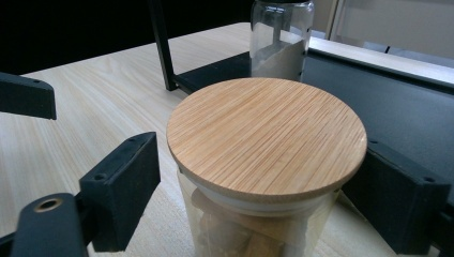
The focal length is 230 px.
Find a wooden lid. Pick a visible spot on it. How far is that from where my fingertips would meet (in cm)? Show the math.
Where the fingertips would meet: at (245, 142), depth ≈ 11.2 cm
Wooden lid: at (267, 141), depth ≈ 7.3 cm
Forward = object depth - fingertip depth = 7.3 - 11.2 = -3.9 cm
Right of the fingertips ≈ 0.4 cm
Down from the fingertips ≈ -0.3 cm
Straight-line distance = √(forward² + right² + down²) = √((-3.9)² + 0.4² + (-0.3)²) = 3.9 cm
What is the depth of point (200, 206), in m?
0.075
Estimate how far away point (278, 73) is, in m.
0.224
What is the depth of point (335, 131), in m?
0.076
